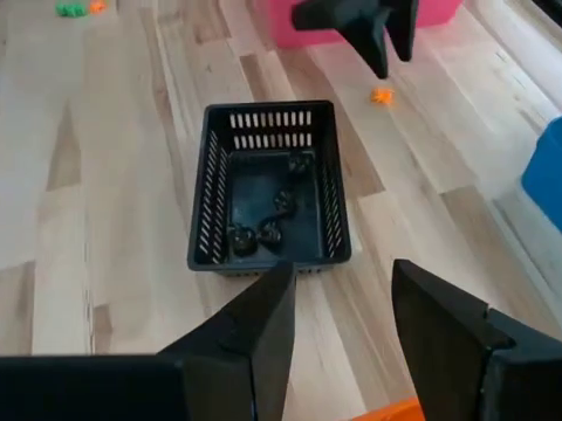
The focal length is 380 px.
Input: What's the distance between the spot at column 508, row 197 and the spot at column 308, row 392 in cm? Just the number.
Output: 24.7
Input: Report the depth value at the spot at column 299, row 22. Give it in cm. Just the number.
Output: 31.4
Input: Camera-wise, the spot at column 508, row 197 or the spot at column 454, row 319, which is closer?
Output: spot at column 454, row 319
